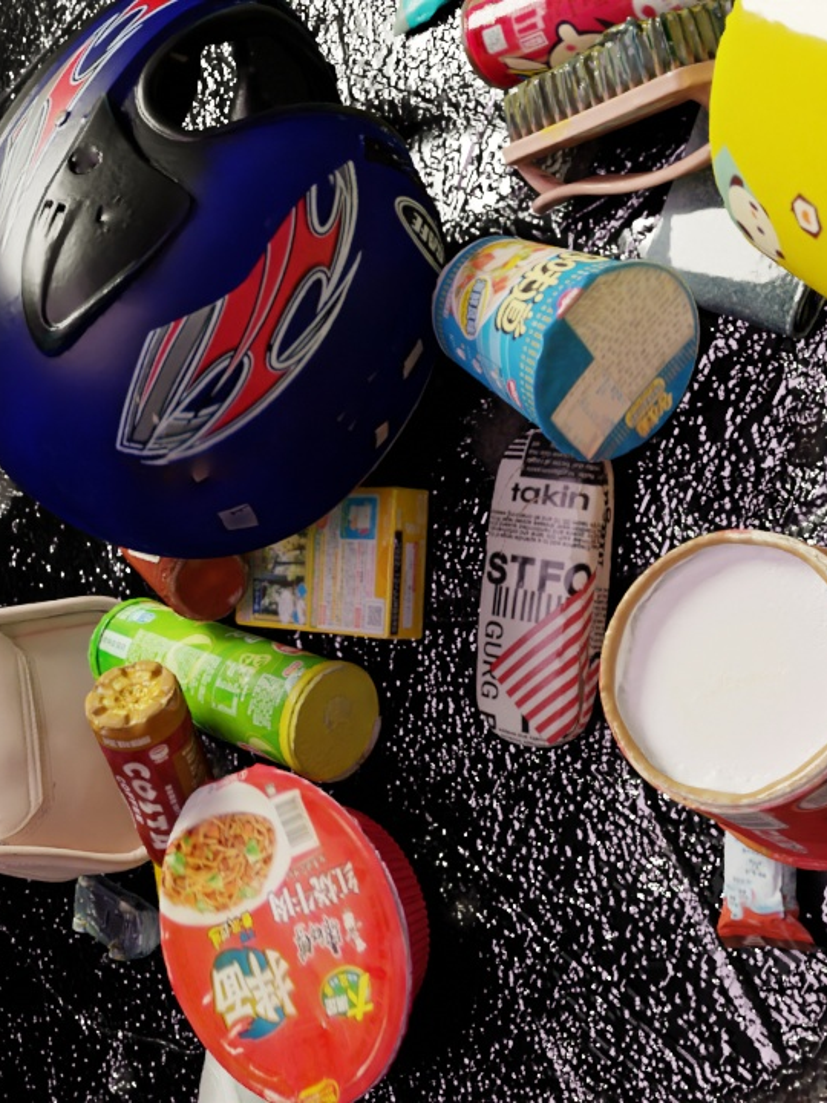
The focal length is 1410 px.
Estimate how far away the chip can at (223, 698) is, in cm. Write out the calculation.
Edges: (101, 617), (375, 741)
Real span across the view ≈ 18.9 cm
Apparent span = √((375 − 101)² + (741 − 617)²) = 301 px
Depth = focal length × real span ÷ apparent span = 1410 × 18.9 ÷ 301 = 88.5 cm
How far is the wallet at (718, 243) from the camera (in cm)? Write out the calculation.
Edges: (674, 180), (806, 335)
Real span across the view ≈ 9.4 cm
Apparent span = √((806 − 674)² + (335 − 180)²) = 204 px
Depth = focal length × real span ÷ apparent span = 1410 × 9.4 ÷ 204 = 65.0 cm
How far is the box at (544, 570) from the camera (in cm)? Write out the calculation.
Edges: (538, 430), (508, 741)
Real span across the view ≈ 15.9 cm
Apparent span = √((538 − 508)² + (741 − 430)²) = 312 px
Depth = focal length × real span ÷ apparent span = 1410 × 15.9 ÷ 312 = 71.9 cm
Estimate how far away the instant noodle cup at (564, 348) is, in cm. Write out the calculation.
Edges: (435, 335), (699, 335)
Real span across the view ≈ 13.1 cm
Apparent span = 699 − 435 = 264 px
Depth = focal length × real span ÷ apparent span = 1410 × 13.1 ÷ 264 = 70.0 cm
